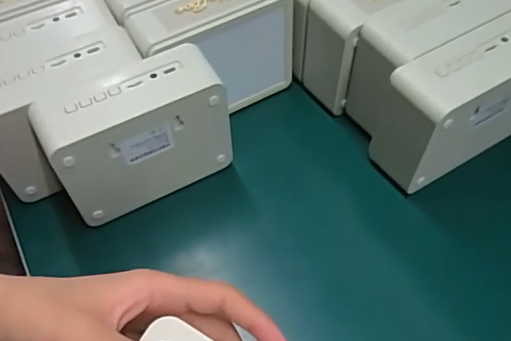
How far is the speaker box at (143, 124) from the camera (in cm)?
40.6
